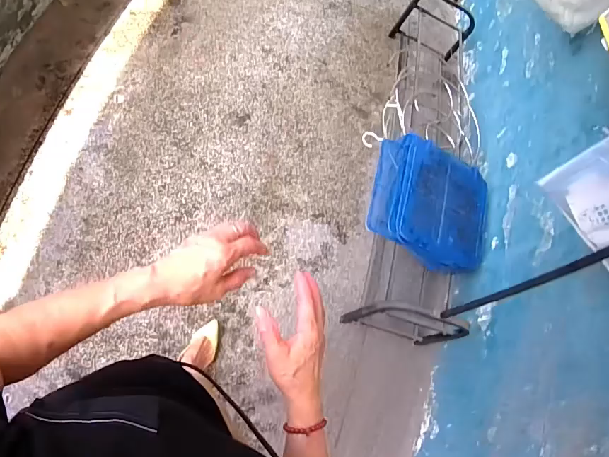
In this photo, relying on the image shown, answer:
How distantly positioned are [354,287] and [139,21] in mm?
1424

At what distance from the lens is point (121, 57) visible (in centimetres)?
155.5

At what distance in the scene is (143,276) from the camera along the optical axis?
39.8cm

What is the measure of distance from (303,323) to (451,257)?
1096 millimetres

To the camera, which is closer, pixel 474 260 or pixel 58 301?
pixel 58 301

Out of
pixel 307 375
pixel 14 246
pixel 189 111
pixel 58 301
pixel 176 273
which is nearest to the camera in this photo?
pixel 58 301

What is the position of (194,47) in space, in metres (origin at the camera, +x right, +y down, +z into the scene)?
(-0.439, -0.766, 1.678)

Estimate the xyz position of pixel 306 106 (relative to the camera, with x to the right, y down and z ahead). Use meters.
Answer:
(0.015, -0.512, 1.797)

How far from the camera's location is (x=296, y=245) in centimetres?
155.4

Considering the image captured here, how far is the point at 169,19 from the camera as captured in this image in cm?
169.3

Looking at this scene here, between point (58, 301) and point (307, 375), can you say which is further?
point (307, 375)

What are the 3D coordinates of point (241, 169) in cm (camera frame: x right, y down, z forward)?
(-22.7, -21.7, 157.7)

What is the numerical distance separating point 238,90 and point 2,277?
3.780 ft

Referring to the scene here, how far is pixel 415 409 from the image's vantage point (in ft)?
4.912

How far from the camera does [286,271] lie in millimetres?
1524

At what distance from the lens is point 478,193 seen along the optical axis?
5.056 ft

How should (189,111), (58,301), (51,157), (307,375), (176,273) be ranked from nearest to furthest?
(58,301) → (176,273) → (307,375) → (51,157) → (189,111)

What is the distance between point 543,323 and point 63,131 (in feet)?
5.597

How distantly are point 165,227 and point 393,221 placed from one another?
74.8cm

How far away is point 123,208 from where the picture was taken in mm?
1387

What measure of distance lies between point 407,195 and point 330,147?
459mm

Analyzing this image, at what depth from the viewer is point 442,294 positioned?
157.6 cm

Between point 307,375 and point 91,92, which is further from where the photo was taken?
point 91,92
